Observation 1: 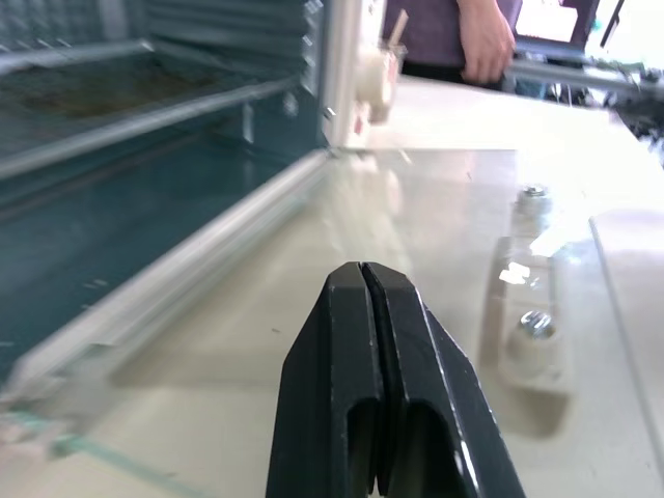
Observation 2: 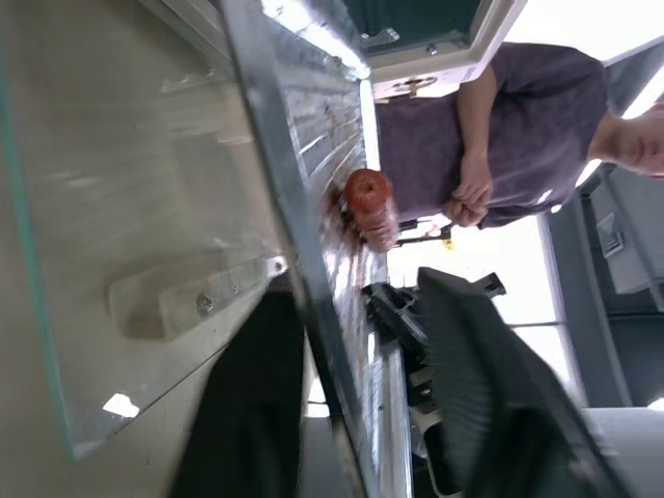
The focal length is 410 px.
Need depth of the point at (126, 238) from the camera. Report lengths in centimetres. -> 18.4
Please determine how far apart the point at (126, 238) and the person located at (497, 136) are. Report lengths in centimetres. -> 87.7
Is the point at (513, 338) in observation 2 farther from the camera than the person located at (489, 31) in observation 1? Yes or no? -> no
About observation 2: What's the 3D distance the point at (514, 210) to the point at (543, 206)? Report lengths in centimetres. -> 6.7
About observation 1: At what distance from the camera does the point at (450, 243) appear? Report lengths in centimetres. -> 29.2
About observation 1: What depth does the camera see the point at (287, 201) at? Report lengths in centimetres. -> 27.3
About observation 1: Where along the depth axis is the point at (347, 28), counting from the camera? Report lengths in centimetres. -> 28.2
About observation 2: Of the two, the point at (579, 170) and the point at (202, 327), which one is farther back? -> point at (579, 170)
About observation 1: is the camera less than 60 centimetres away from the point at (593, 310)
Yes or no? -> yes
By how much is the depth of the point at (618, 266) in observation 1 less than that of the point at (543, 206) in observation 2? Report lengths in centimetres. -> 69.4
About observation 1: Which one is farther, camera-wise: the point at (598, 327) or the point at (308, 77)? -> point at (308, 77)
